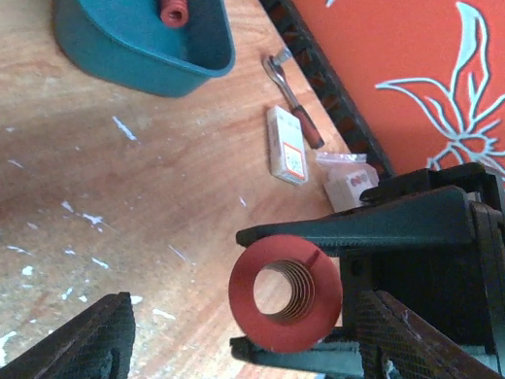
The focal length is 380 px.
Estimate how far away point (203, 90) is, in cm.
42.6
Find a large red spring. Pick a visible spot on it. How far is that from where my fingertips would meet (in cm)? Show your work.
Where the fingertips would meet: pixel (245, 308), depth ≈ 9.5 cm
Large red spring: pixel (174, 6), depth ≈ 40.4 cm
Ahead = object depth - fingertip depth = 40.4 - 9.5 = 30.9 cm
Right of the fingertips ≈ -7.4 cm
Down from the fingertips ≈ -21.5 cm
Straight-line distance = sqrt(ahead^2 + right^2 + down^2) = sqrt(30.9^2 + (-7.4)^2 + (-21.5)^2) = 38.4 cm
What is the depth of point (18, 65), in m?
0.285
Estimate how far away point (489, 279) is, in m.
0.125
